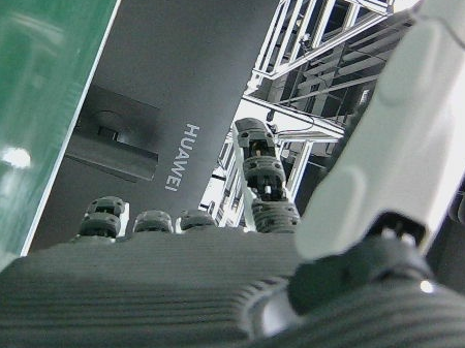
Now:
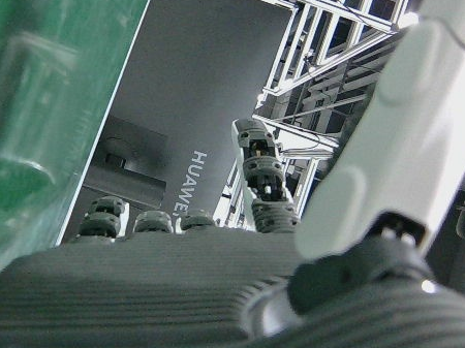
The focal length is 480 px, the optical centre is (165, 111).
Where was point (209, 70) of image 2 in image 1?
[201, 42]
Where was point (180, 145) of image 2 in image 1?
[172, 118]
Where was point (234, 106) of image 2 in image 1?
[226, 79]
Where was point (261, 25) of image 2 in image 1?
out of view
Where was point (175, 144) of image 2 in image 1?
[167, 117]
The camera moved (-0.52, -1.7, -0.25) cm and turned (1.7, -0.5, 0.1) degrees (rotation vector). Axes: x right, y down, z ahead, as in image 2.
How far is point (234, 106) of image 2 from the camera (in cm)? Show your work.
Match in image 1: (226, 79)
Lens distortion: small
Corrected for the turn = (226, 79) rotated by (-1.7, 0.5, -0.1) degrees = (230, 93)
Parallax in y = 93 - 106 = -13 px
Pixels from centre = 93 - 111 = -18 px
Depth = (focal length * move down - pixels from centre * move ahead) / parallax = (480 * (-1.7) - (-18) * (-0.25)) / (-13) = (-816 - 4.5) / (-13) = -820.5 / (-13) = 63.1 cm
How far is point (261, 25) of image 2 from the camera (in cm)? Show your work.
Match in image 1: out of view, so can't triangulate
Estimated depth ~ 60.5 cm
